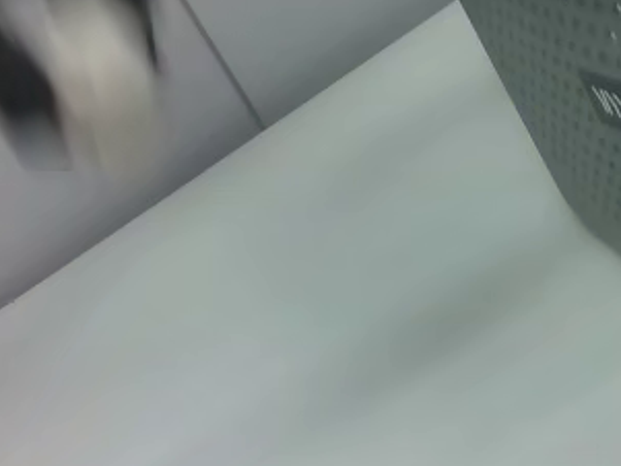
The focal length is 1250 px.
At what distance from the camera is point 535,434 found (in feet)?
1.46

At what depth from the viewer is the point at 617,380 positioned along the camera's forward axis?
17.50 inches

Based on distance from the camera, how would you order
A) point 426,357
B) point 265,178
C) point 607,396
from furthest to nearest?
point 265,178 → point 426,357 → point 607,396

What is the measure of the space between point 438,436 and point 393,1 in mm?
441

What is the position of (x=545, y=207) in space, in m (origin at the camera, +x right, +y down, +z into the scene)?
(0.107, -0.012, 0.563)

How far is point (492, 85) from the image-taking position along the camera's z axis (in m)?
0.69

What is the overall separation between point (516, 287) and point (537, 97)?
0.09 metres

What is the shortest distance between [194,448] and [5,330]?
0.26 m

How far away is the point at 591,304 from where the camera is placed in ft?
1.60

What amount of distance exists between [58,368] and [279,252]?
13.9 centimetres

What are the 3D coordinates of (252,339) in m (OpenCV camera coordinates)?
(-0.028, 0.052, 0.610)

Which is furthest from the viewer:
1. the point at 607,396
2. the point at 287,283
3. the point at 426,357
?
the point at 287,283

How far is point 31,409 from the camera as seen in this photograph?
67.6 cm

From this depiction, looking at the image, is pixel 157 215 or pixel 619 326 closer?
pixel 619 326

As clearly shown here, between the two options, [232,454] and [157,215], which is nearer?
[232,454]

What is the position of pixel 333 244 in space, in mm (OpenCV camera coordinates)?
(12, 6, 643)

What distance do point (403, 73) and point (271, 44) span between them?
0.10 m

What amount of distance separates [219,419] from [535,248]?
0.531 feet

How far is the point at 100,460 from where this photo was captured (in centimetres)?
59.6

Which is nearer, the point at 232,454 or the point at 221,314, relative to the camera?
the point at 232,454

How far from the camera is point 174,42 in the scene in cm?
80.7

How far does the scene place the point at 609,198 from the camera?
460 mm

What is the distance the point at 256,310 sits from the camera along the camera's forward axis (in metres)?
0.63
